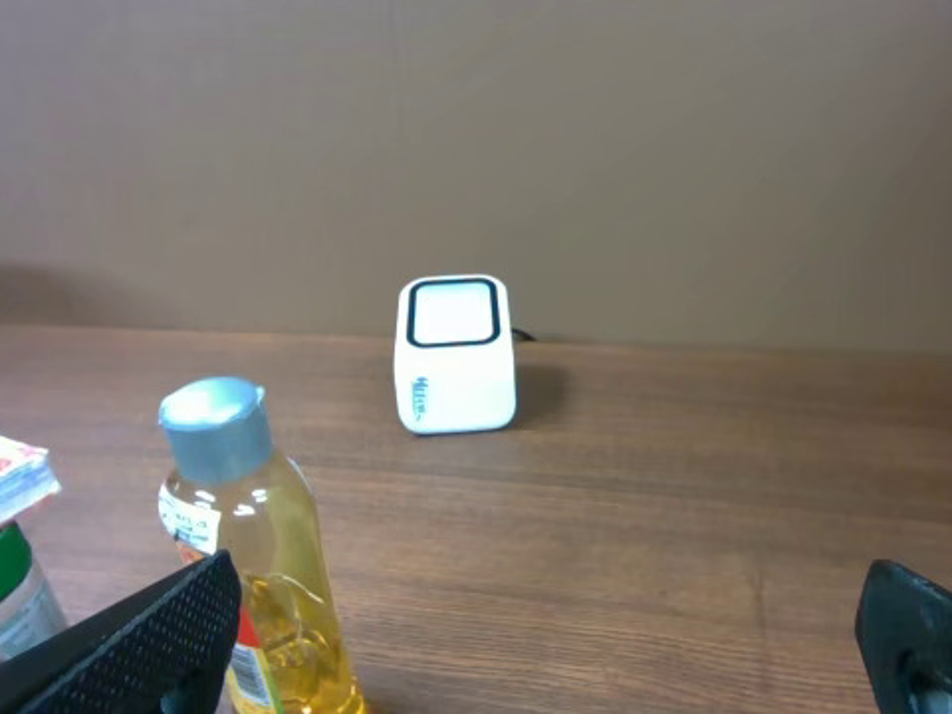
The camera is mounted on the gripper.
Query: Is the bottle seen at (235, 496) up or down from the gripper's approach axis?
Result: down
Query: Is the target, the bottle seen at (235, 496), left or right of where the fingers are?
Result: left
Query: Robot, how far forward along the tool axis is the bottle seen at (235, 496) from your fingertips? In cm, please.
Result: 9.6
